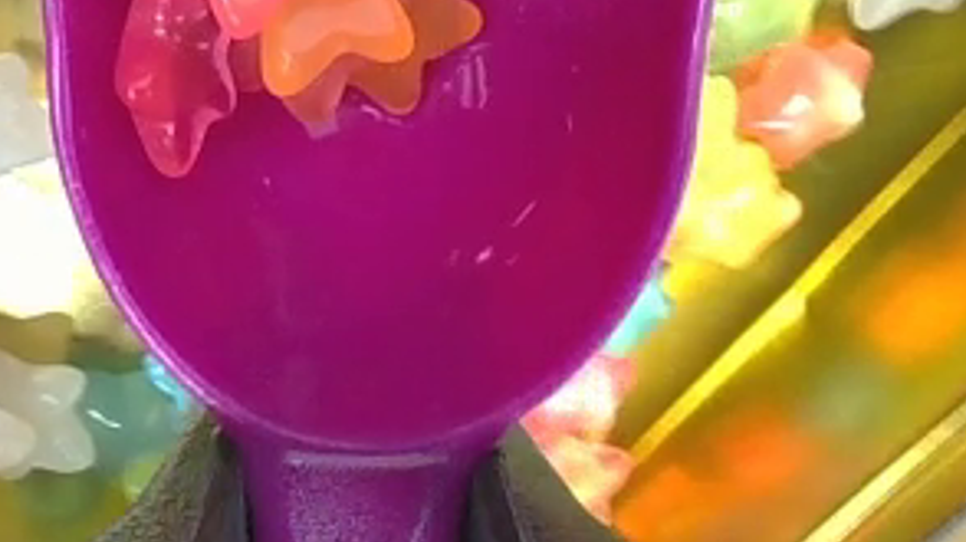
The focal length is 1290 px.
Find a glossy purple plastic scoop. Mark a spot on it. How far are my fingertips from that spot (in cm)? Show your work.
Where the fingertips would meet: at (365, 436), depth ≈ 14.9 cm
Glossy purple plastic scoop: at (376, 287), depth ≈ 12.1 cm
Ahead = object depth - fingertip depth = 12.1 - 14.9 = -2.8 cm
Right of the fingertips ≈ 0.1 cm
Down from the fingertips ≈ -1.8 cm
Total distance = √(ahead² + right² + down²) = √((-2.8)² + 0.1² + (-1.8)²) = 3.3 cm
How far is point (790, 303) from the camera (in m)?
0.22
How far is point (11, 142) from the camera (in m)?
0.16
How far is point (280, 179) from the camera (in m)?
0.12
